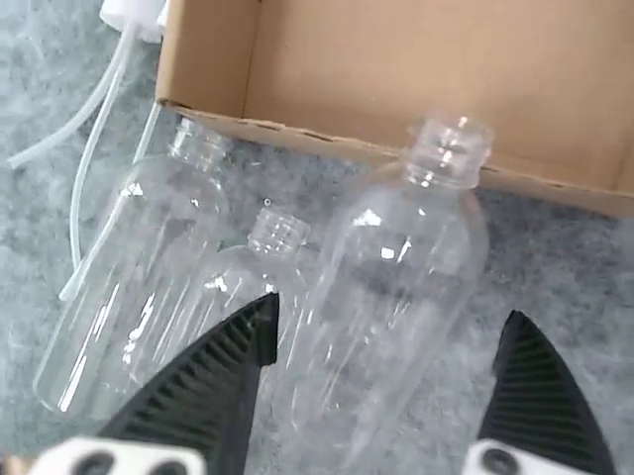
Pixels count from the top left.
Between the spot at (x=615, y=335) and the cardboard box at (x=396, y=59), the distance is 130 mm.
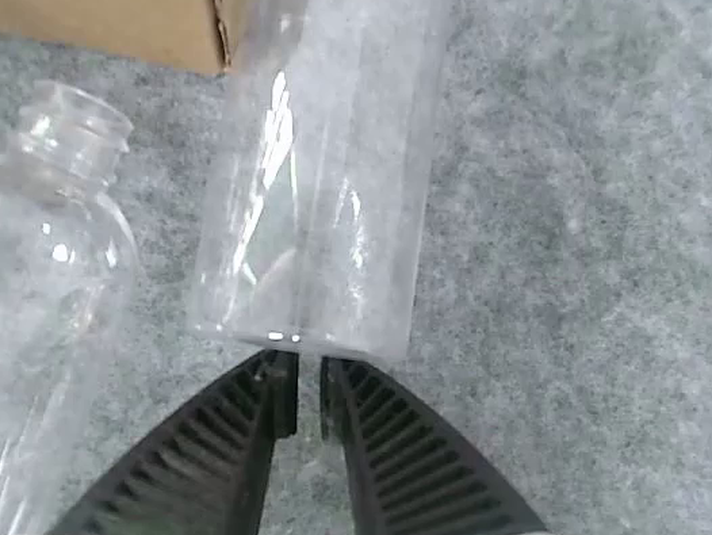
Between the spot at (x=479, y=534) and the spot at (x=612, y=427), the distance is 75 mm.
